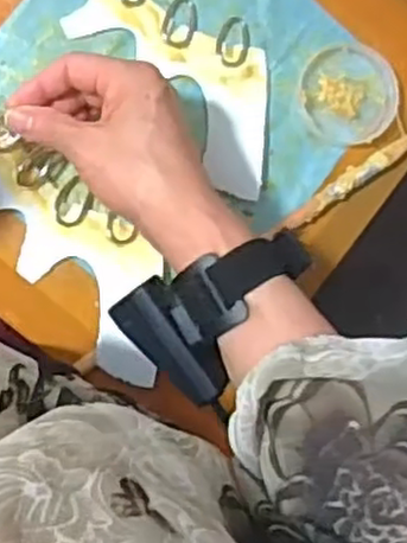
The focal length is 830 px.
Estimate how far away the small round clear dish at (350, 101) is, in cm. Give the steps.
Edge pixels: (351, 43), (351, 147)
True size ≈ 6.6 cm
Size in pixels = 147 - 43 = 104 px
Depth = focal length * true size / size in pixels = 830 * 6.6 / 104 = 52.7 cm
